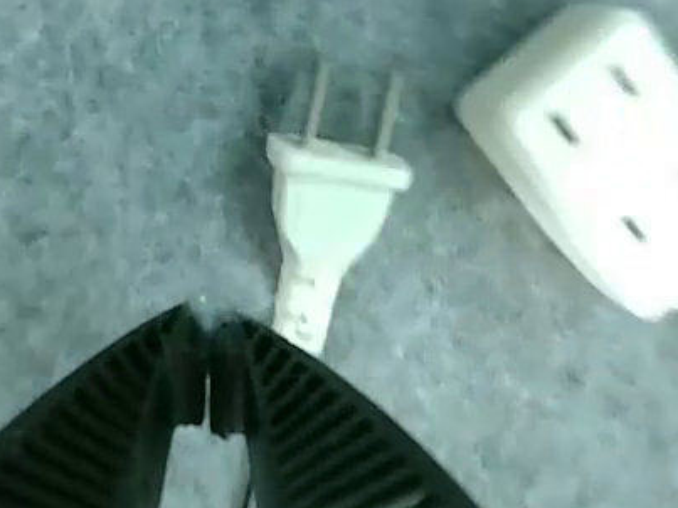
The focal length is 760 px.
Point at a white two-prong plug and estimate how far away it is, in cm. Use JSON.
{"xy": [332, 197], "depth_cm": 13.6}
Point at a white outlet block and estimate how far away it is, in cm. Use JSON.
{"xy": [609, 164], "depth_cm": 12.6}
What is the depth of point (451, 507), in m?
0.085
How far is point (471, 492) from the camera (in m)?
0.156
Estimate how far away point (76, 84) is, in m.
0.132
